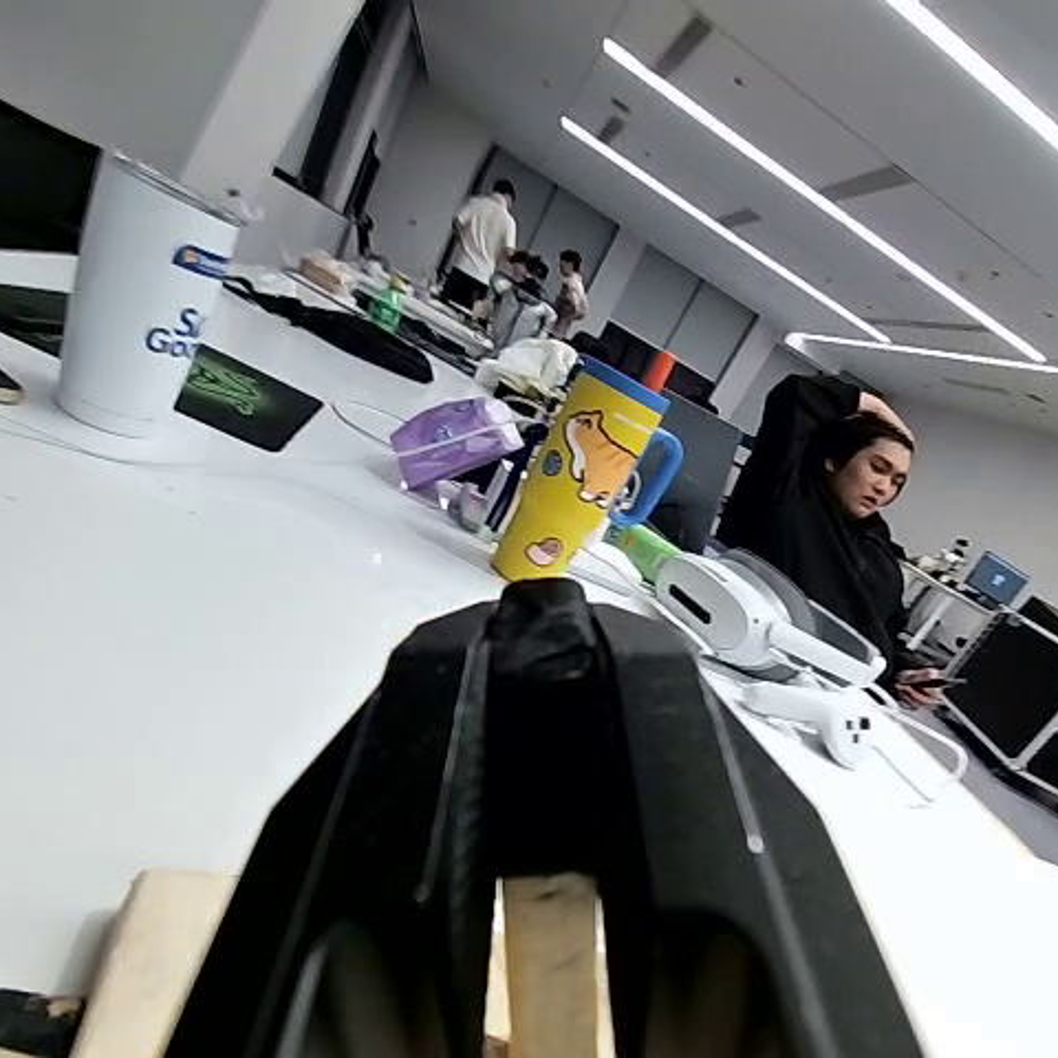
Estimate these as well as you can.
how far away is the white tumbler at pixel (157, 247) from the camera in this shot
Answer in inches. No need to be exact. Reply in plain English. The distance from the camera to the white tumbler at pixel (157, 247) is 17 inches.
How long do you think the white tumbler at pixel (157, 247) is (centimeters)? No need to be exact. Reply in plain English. The object referred to as the white tumbler at pixel (157, 247) is roughly 17 centimeters long.
